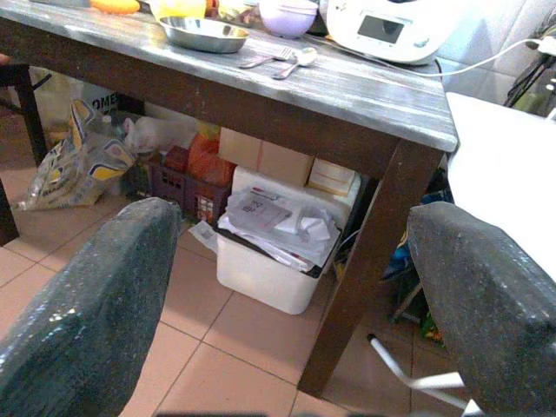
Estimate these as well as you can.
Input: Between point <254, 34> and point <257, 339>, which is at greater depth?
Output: point <257, 339>
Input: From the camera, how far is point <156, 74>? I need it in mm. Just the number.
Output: 575
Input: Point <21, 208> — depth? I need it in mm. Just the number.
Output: 1197
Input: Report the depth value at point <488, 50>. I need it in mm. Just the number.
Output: 978
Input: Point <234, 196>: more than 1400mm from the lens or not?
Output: no
